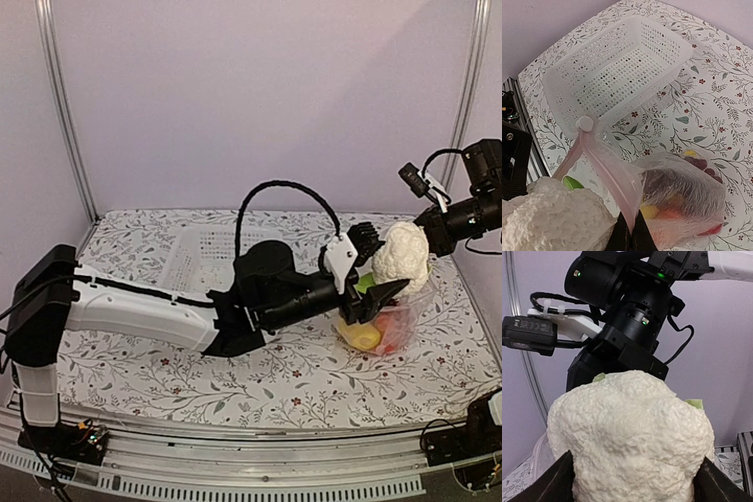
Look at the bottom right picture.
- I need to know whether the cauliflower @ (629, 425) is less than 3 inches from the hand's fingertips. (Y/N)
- Y
